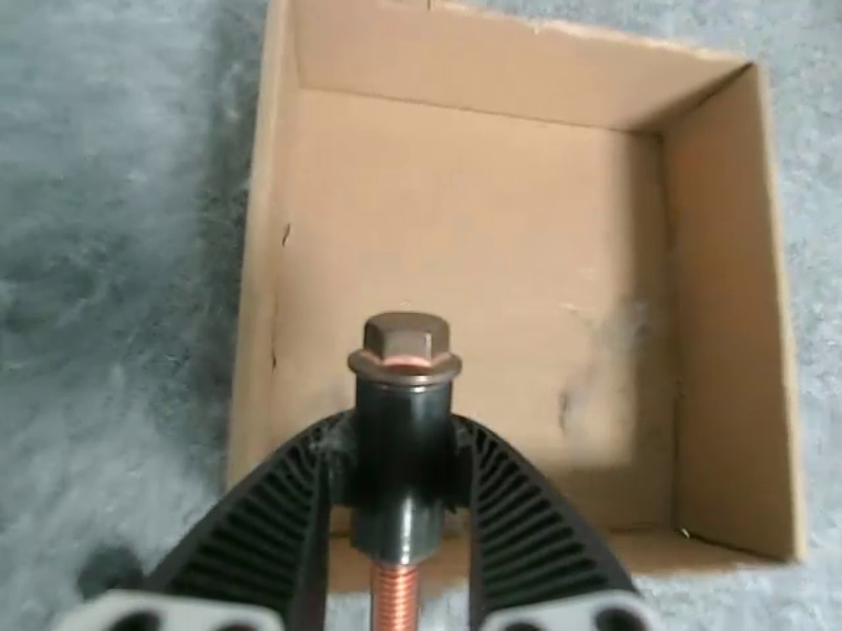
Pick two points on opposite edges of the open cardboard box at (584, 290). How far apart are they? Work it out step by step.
Actual span ≈ 15.3 cm
Opposite edges: (243, 260), (786, 308)
Span in the image = sqrt((786 - 243)^2 + (308 - 260)^2) = 545 px
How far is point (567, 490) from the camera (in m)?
0.203
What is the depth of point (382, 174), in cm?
21.0
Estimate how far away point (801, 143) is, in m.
0.255
